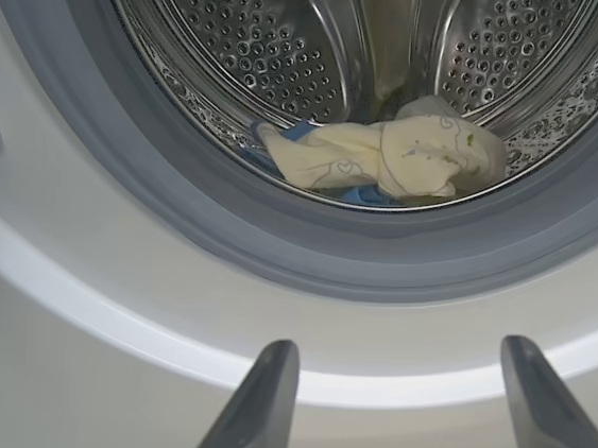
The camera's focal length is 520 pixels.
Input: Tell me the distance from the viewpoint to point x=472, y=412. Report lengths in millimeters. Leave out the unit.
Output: 307
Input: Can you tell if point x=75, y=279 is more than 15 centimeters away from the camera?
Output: yes
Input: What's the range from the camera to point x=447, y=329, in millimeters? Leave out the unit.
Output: 291
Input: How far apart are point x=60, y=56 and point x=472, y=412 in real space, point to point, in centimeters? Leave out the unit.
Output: 28.2
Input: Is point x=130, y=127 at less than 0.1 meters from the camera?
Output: no
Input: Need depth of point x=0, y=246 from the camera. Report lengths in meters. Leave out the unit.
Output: 0.257
